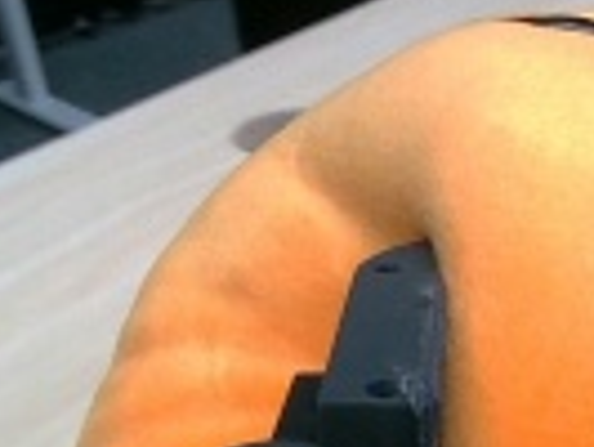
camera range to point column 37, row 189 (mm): 445
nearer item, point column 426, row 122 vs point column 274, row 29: point column 426, row 122
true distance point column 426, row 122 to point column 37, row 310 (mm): 271
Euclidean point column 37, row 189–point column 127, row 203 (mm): 45
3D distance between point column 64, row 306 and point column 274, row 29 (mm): 1259
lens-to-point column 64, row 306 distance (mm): 367
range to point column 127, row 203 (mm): 425
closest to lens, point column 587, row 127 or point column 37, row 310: point column 587, row 127
